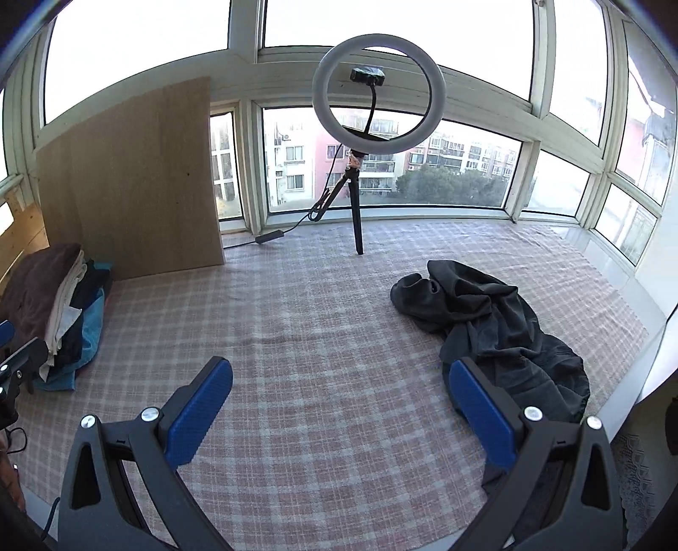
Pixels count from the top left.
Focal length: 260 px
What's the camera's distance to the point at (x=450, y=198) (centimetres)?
About 76.3 centimetres.
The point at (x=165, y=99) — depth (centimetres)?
About 33.2 centimetres.
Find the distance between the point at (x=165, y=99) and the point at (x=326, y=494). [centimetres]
About 68.8 centimetres.
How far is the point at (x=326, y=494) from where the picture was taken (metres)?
About 0.218 metres.
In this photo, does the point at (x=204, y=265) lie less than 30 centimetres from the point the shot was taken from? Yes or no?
No.
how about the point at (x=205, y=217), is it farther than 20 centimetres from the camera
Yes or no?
Yes.
